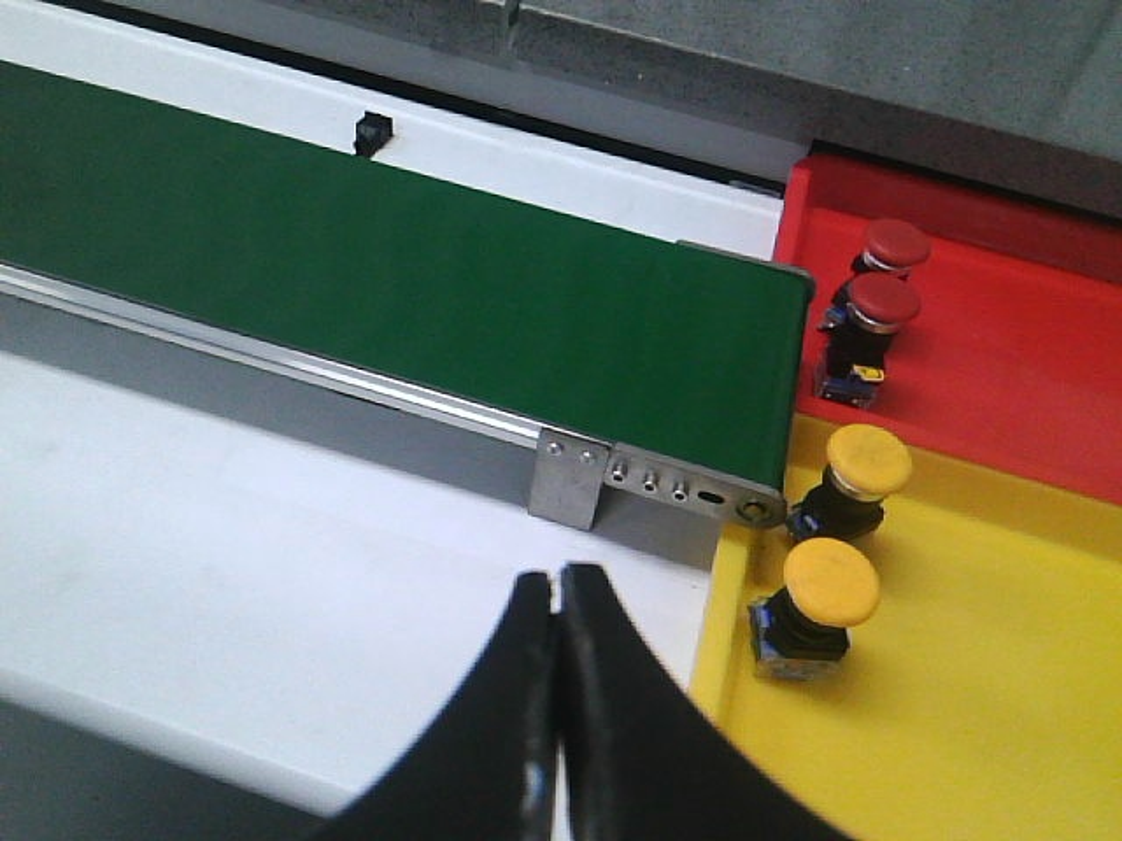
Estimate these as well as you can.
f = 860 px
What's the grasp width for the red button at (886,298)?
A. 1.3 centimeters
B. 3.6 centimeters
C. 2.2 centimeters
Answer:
B. 3.6 centimeters
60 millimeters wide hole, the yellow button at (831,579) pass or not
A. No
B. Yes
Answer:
B. Yes
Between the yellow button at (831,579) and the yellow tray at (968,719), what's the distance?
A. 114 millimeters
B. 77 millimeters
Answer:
A. 114 millimeters
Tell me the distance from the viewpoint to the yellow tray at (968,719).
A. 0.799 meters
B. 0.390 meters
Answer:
B. 0.390 meters
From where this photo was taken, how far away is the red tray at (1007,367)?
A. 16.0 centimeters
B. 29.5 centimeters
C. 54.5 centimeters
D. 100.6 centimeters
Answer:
C. 54.5 centimeters
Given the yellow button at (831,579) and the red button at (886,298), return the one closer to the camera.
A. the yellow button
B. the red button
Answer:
A. the yellow button
